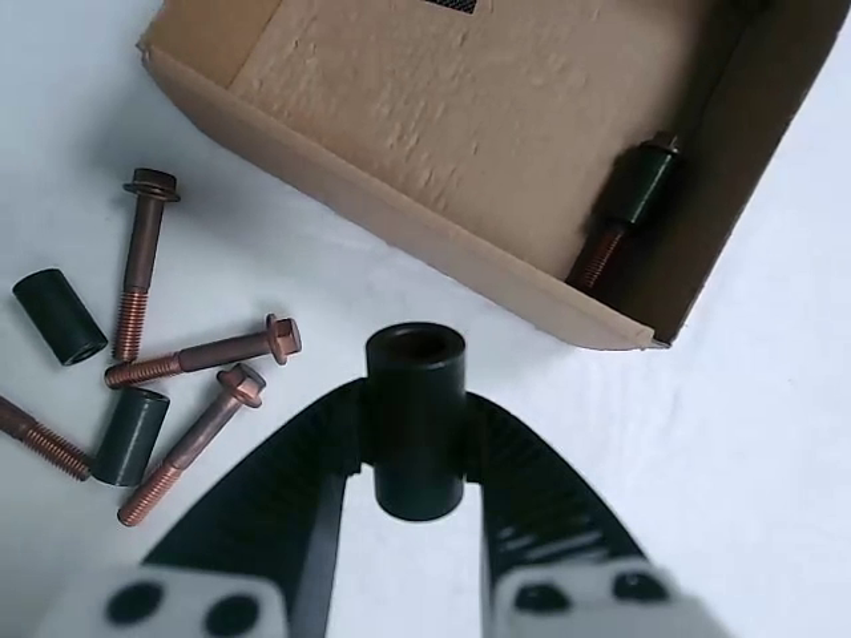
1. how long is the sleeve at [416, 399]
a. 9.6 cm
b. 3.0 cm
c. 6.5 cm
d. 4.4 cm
d
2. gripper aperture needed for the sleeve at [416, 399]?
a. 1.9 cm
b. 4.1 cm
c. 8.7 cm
a
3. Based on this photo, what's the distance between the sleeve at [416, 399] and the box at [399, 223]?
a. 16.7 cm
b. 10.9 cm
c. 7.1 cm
b
